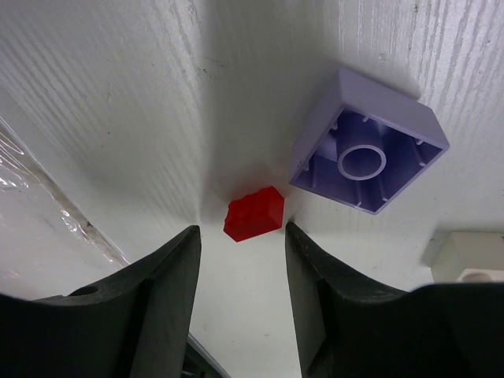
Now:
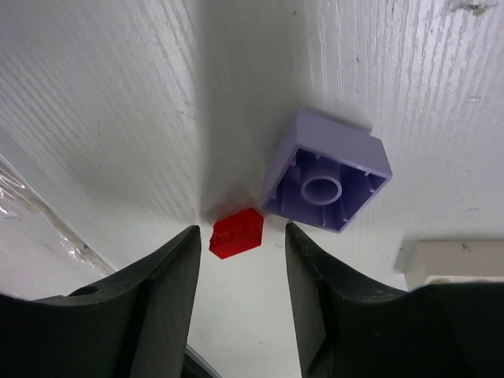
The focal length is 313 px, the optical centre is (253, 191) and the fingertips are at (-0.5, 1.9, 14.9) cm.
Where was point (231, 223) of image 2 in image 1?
[249, 202]
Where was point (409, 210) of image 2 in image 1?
[448, 196]
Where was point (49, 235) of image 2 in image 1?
[50, 209]
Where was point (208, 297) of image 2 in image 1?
[214, 285]
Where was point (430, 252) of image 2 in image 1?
[466, 243]
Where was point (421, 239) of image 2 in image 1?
[456, 229]
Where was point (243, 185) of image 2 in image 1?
[266, 160]
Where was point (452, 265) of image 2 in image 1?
[490, 259]
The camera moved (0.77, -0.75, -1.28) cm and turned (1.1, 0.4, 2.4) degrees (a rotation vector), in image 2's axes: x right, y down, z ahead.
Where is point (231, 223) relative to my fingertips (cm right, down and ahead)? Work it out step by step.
Same point in image 1: (249, 202)
Lens distortion: small
With the camera's turn undone = (249, 202) rotated by (-1.1, -0.4, -2.4) degrees = (247, 208)
Disparity in x = 247 − 231 = 16 px
Pixels from centre = 247 − 253 = -6 px
Depth = (focal length × move right − pixels from centre × move ahead) ÷ disparity = (313 × 0.77 − (-6) × (-1.28)) ÷ 16 = (241.01 − 7.68) ÷ 16 = 233.33 ÷ 16 = 14.6 cm
Right of the camera = (x − centre x) × depth ÷ focal length = (231 − 253) × 14.6 ÷ 313 = -1.0 cm
Down from the camera = (y − centre y) × depth ÷ focal length = (223 − 191) × 14.6 ÷ 313 = 1.5 cm
Offset = (right, down, depth) − fingertips = (-1.0, 1.5, 14.6) − (-0.5, 1.9, 14.9) = (-0.5, -0.4, -0.3) cm
Between the fingers? yes
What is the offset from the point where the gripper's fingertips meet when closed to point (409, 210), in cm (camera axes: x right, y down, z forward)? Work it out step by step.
Same point in image 1: (448, 196)
Lens distortion: small
With the camera's turn undone = (448, 196) rotated by (-1.1, -0.4, -2.4) degrees = (445, 194)
Disparity in x = 445 − 409 = 36 px
Pixels from centre = 445 − 253 = 192 px
Depth = (focal length × move right − pixels from centre × move ahead) ÷ disparity = (313 × 0.77 − 192 × (-1.28)) ÷ 36 = (241.01 − (-245.76)) ÷ 36 = 486.77 ÷ 36 = 13.5 cm
Right of the camera = (x − centre x) × depth ÷ focal length = (409 − 253) × 13.5 ÷ 313 = 6.7 cm
Down from the camera = (y − centre y) × depth ÷ focal length = (210 − 191) × 13.5 ÷ 313 = 0.8 cm
Offset = (right, down, depth) − fingertips = (6.7, 0.8, 13.5) − (-0.5, 1.9, 14.9) = (7.2, -1.1, -1.4) cm
Between the fingers? no
